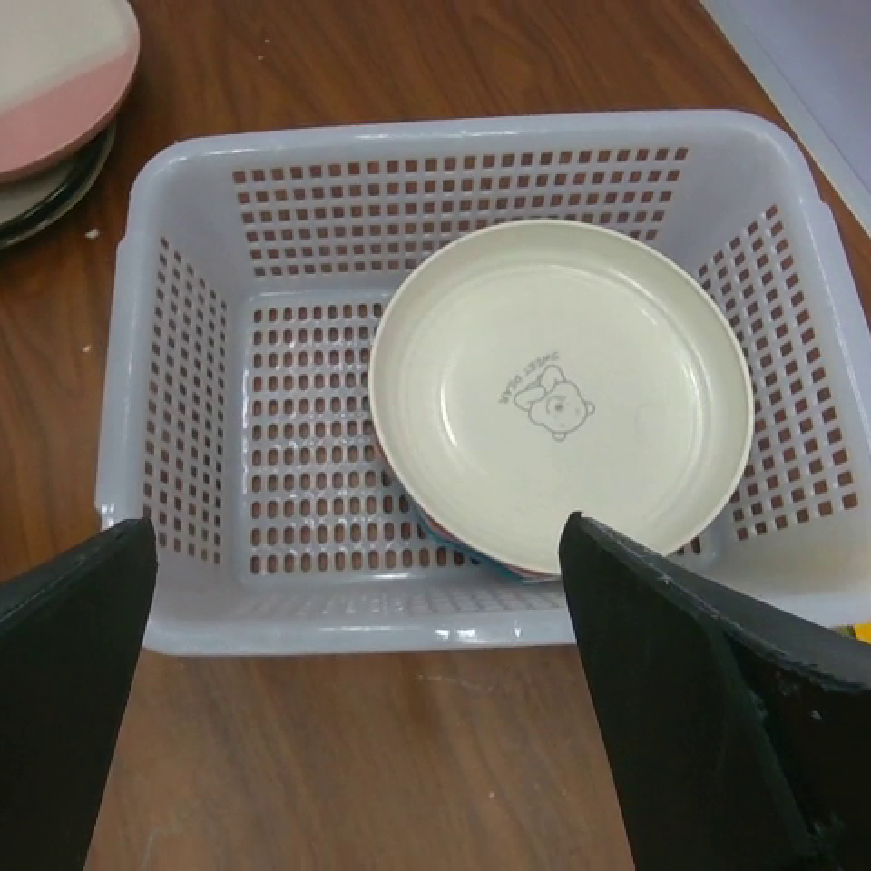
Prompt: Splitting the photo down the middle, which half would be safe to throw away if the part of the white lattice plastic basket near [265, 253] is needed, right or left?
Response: Right.

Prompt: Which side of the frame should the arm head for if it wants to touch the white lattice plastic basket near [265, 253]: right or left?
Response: Left.

